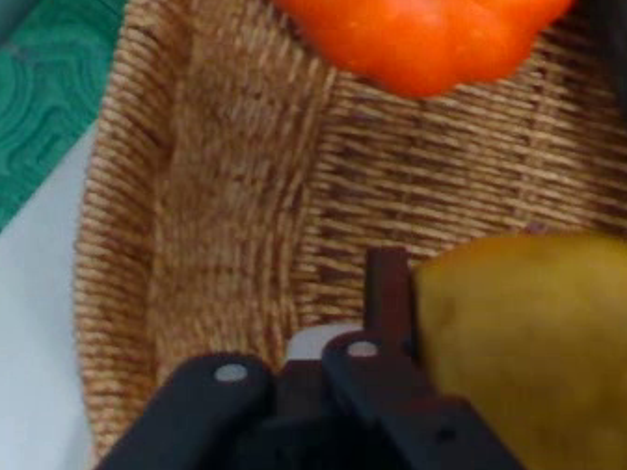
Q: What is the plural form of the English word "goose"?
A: The plural is "geese".
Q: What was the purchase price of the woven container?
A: The photo cannot show that.
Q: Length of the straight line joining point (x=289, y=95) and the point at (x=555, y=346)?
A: 169 mm
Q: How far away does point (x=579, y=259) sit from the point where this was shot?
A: 174 mm
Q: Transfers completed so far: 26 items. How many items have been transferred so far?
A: A total of 26 items have been transferred so far.
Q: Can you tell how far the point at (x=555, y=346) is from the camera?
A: 165 mm
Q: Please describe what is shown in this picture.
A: A dark gripper reaches into a brown woven basket that holds a bright orange, lobed object and a yellowish object.
